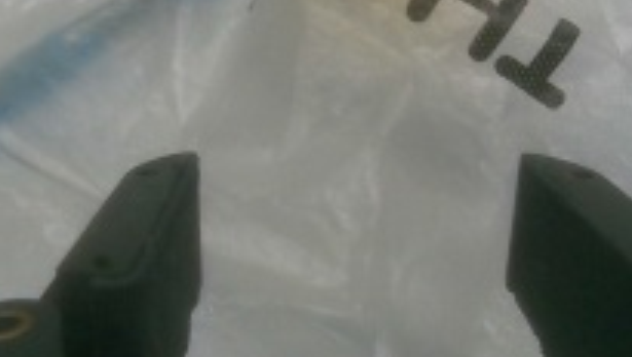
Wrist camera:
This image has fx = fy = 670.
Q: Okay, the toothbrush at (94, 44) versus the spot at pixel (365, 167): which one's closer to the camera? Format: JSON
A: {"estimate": "spot at pixel (365, 167)"}
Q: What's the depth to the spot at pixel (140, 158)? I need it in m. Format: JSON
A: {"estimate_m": 0.198}
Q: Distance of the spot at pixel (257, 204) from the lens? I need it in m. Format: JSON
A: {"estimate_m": 0.191}
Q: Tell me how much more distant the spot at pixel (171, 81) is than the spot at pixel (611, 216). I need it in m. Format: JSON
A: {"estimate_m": 0.126}
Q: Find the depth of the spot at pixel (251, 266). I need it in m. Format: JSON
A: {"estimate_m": 0.182}
